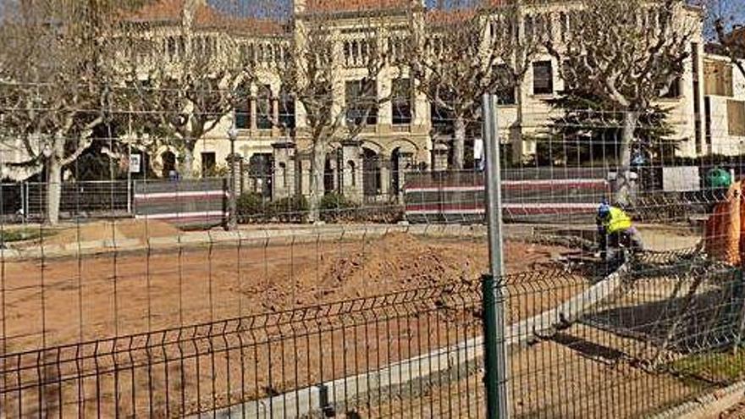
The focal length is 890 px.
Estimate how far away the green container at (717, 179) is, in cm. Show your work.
Opposite edges: (706, 178), (732, 178)
Real span ≈ 29.1 cm
Apparent span = 732 - 706 = 26 px
Depth = focal length · real span / apparent span = 890 · 29.1 / 26 = 996.1 cm
